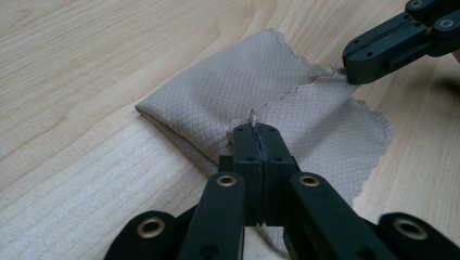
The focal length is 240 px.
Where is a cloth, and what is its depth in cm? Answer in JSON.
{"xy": [256, 83], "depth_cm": 16.1}
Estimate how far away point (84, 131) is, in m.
0.13
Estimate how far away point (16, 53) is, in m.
0.15
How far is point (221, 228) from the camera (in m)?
0.05
